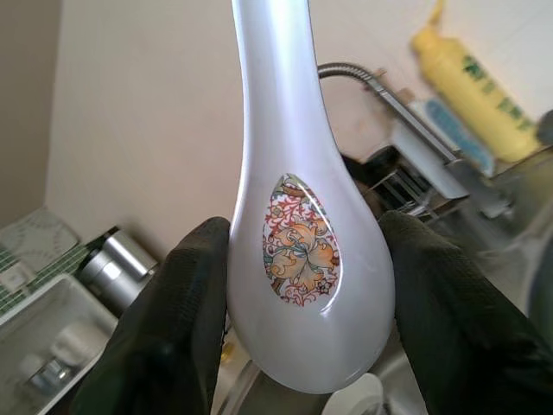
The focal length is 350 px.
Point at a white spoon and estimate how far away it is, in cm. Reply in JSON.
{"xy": [302, 217], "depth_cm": 9.0}
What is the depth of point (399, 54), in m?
0.446
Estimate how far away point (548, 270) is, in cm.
27.8
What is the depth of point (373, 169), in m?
0.499
